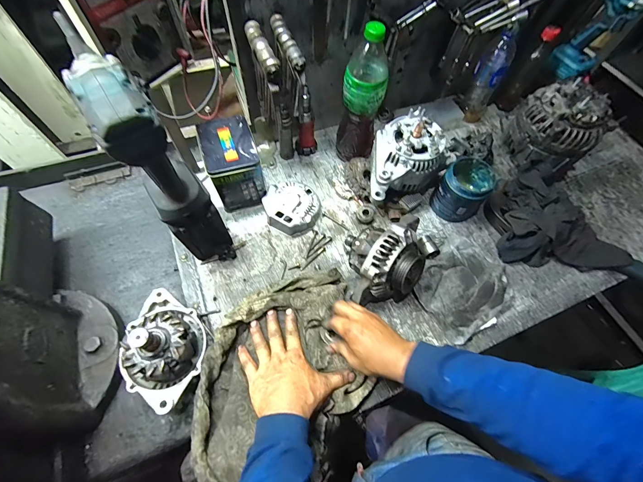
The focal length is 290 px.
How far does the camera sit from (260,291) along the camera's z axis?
0.53 meters

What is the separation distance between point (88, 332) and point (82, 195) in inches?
13.18

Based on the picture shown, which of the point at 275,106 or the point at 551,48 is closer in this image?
the point at 275,106

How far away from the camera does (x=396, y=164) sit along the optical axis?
0.54 meters

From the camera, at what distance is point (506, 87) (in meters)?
0.75

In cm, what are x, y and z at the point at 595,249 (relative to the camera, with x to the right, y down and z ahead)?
(54.7, 1.8, 57.9)

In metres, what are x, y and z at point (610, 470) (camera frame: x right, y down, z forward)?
(0.258, 0.205, 0.257)

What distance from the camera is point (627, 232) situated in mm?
628

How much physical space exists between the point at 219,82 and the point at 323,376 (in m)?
0.46

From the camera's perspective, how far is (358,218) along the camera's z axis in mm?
604

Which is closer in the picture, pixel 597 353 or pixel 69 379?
pixel 69 379

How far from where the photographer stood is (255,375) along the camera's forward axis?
1.443 feet

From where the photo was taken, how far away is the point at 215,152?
0.52 meters

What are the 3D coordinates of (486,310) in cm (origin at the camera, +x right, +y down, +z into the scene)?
(29.6, 12.4, 52.0)

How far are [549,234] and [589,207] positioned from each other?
0.21 metres

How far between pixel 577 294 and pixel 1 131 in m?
1.23

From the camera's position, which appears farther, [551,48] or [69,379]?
[551,48]

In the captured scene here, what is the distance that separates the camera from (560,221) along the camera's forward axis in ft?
1.82

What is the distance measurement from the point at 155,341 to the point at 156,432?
0.16 m

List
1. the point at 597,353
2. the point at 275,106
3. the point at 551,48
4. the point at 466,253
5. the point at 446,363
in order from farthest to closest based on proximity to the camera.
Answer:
the point at 597,353, the point at 551,48, the point at 466,253, the point at 275,106, the point at 446,363

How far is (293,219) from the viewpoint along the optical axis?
0.56 meters

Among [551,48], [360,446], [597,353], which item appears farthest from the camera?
[597,353]

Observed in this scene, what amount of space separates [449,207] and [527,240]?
15.8cm
